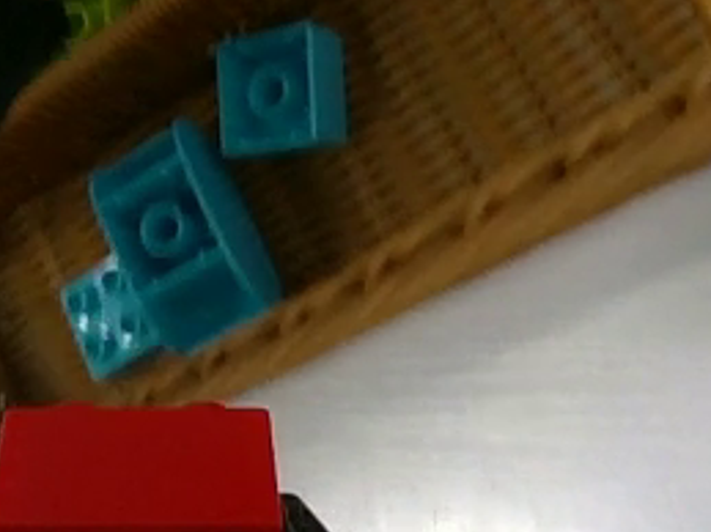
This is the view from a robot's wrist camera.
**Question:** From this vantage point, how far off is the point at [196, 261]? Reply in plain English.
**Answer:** The distance from the camera to the point at [196, 261] comes out to 11.9 in.

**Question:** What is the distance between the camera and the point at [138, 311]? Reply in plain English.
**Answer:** From the lens, the point at [138, 311] is about 12.9 in away.

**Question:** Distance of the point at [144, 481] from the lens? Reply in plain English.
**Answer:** The scene depth at the point at [144, 481] is 4.8 in.

